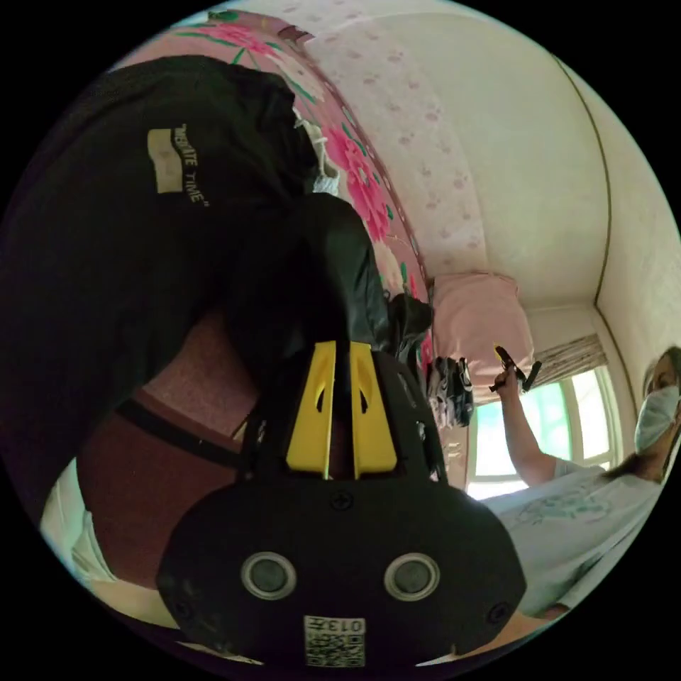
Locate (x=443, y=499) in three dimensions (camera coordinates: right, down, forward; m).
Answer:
(0.029, 0.045, 0.044)

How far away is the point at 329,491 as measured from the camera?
4.9cm

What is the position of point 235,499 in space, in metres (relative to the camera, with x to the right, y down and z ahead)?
(-0.033, 0.045, 0.044)

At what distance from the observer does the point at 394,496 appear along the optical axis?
0.05m

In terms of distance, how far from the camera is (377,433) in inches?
2.86

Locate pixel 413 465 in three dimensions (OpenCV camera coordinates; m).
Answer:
(0.023, 0.040, 0.059)

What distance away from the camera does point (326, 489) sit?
1.94 inches

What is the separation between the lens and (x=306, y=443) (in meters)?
0.07

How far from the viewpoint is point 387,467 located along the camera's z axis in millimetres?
62

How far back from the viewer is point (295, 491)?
0.157 ft

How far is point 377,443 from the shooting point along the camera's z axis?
0.07 metres

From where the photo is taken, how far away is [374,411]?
0.264ft
